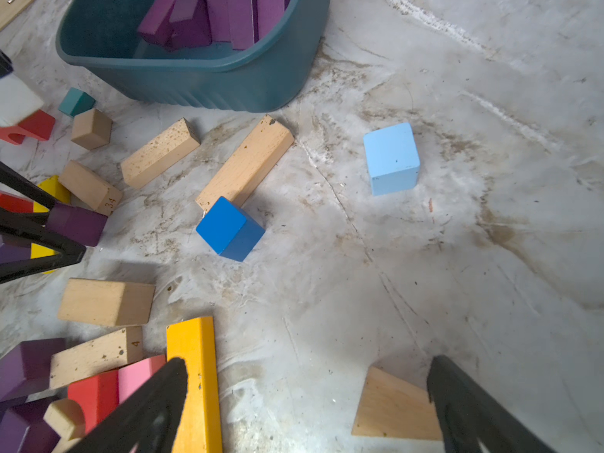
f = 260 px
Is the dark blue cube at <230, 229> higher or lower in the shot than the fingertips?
The dark blue cube at <230, 229> is higher in the shot.

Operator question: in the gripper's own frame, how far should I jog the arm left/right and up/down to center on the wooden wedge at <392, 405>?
Shift 3.9 cm to the right and 4.1 cm down.

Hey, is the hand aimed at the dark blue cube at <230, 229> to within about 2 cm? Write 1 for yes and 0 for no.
0

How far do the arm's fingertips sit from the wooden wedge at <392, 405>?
About 5.8 cm straight-line.

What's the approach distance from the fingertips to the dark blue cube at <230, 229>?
Approximately 9.1 cm.

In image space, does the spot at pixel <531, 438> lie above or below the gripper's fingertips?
The spot at pixel <531, 438> appears below the gripper's fingertips in the camera image.

